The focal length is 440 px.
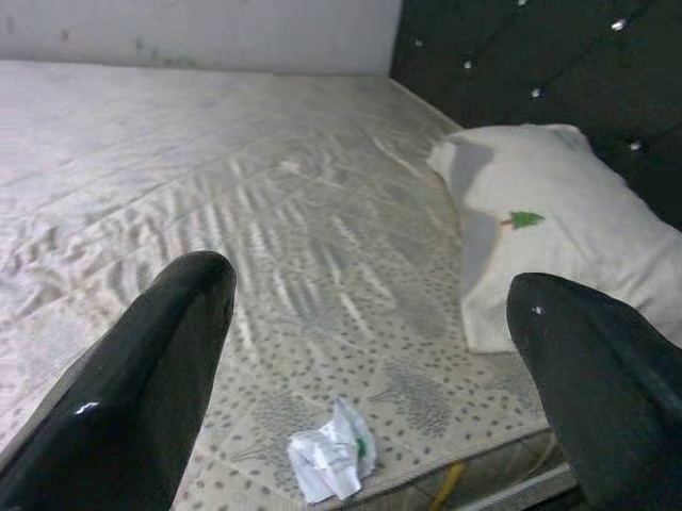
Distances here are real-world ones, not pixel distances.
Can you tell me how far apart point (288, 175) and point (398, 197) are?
0.744ft

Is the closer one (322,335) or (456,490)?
(456,490)

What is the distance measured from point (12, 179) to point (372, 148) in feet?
2.36

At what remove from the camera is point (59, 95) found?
100.8cm

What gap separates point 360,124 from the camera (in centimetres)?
117.2

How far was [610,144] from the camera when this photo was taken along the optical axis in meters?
0.91

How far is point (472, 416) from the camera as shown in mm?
496

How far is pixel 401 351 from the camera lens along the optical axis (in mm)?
554

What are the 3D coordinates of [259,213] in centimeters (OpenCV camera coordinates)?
(-15.0, -7.5, 75.2)

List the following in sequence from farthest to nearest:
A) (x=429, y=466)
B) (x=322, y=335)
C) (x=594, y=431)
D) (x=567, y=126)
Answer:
1. (x=567, y=126)
2. (x=322, y=335)
3. (x=429, y=466)
4. (x=594, y=431)

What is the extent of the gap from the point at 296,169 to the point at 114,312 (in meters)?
0.48

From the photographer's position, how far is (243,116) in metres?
1.08

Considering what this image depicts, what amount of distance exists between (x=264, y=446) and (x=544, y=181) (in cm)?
55.3

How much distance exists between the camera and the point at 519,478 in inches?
19.64

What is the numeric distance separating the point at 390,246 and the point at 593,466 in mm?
667

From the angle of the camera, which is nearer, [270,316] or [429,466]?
[429,466]

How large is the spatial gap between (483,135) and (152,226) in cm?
63.3

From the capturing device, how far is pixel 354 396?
490 mm

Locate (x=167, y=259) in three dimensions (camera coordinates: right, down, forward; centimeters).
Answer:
(-25.6, 0.3, 62.3)

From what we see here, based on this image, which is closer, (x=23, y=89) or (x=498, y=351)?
(x=498, y=351)

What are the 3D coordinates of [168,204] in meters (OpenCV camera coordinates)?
(-0.299, -0.088, 0.731)

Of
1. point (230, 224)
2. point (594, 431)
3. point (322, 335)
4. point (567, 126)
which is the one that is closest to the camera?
point (594, 431)

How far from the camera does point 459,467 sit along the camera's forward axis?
452 millimetres
